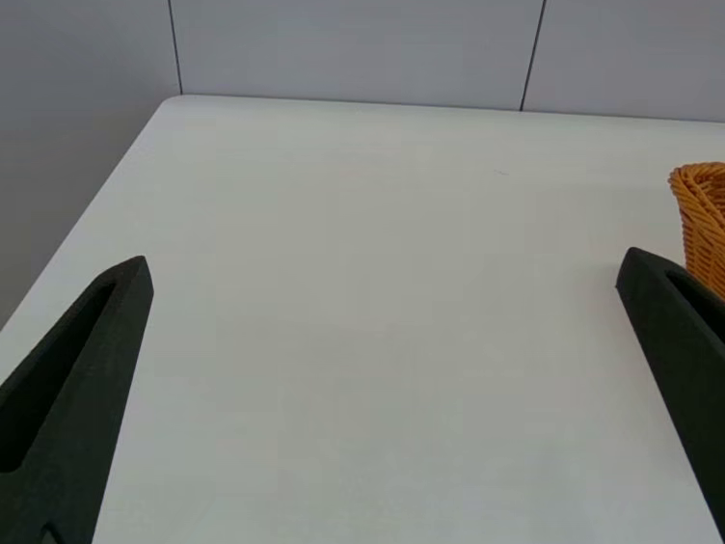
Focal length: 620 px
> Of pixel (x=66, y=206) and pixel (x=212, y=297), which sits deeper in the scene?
Pixel (x=66, y=206).
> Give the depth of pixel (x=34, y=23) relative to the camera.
Approximately 59.2 centimeters.
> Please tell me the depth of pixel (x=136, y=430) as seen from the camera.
Approximately 32.4 centimeters.
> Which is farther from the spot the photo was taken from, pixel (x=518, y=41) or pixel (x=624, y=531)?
Pixel (x=518, y=41).
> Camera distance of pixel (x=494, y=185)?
Approximately 55.2 centimeters.
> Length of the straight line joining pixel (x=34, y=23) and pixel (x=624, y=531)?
Approximately 64.2 centimeters.
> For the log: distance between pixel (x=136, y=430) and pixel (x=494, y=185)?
Approximately 36.4 centimeters.
